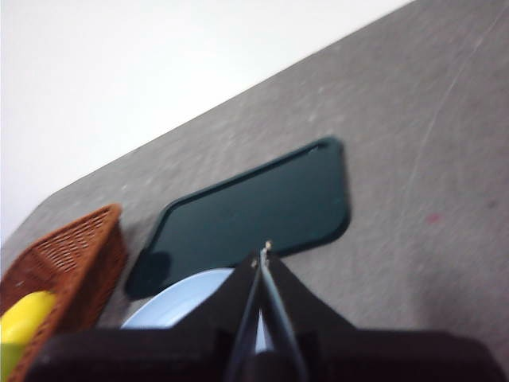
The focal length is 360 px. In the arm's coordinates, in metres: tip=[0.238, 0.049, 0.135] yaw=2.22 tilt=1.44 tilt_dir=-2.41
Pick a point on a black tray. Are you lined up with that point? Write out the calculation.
Black tray: pixel (254, 210)
Where the gripper would land if lowered straight down: below the image
Gap right in the image ≈ -0.069 m
Gap up in the image ≈ 0.231 m
Image right, in the arm's axes = (cos(yaw), sin(yaw)) = (cos(2.22), sin(2.22)) = (-0.605, 0.797)
Image up, in the arm's axes = (-sin(yaw), cos(yaw)) = (-0.797, -0.605)
Move = gap right × image right + gap up × image up = -0.069 × (-0.605, 0.797) + 0.231 × (-0.797, -0.605) = (-0.142, -0.195) m
Goal = tip + move = (0.238, 0.049) + (-0.142, -0.195) = (0.096, -0.146) m
Length of the move = √((-0.142)² + (-0.195)²) = 0.241 m
Lined up (within 0.02 m)? 0.241 ≥ 0.02, so no
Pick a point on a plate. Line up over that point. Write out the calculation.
Plate: pixel (171, 305)
Where the gripper would land if lowered straight down: below the image
Gap right in the image ≈ -0.137 m
Gap up in the image ≈ 0.116 m
Image right, in the arm's axes = (cos(yaw), sin(yaw)) = (cos(2.22), sin(2.22)) = (-0.605, 0.797)
Image up, in the arm's axes = (-sin(yaw), cos(yaw)) = (-0.797, -0.605)
Move = gap right × image right + gap up × image up = -0.137 × (-0.605, 0.797) + 0.116 × (-0.797, -0.605) = (-0.010, -0.179) m
Goal = tip + move = (0.238, 0.049) + (-0.010, -0.179) = (0.228, -0.130) m
Length of the move = √((-0.010)² + (-0.179)²) = 0.179 m
Already lined up (within 0.02 m)? 0.179 ≥ 0.02, so no
